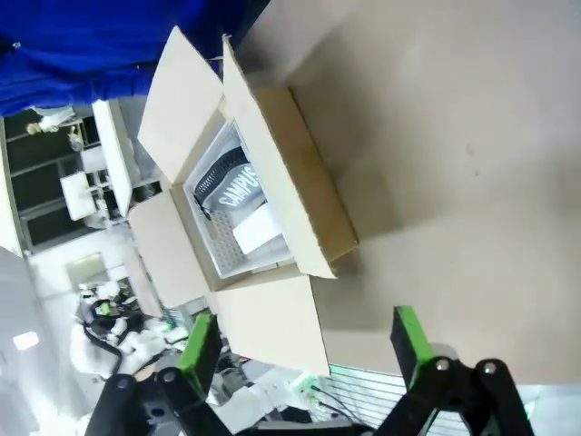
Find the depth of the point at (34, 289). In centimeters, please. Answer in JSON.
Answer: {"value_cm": 469.3}
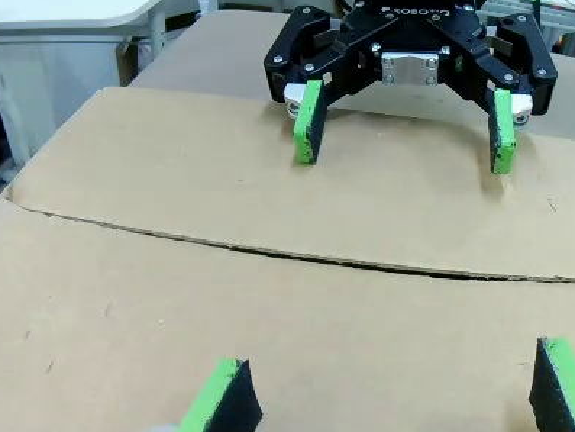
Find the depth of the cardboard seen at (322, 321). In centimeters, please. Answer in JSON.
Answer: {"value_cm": 18.2}
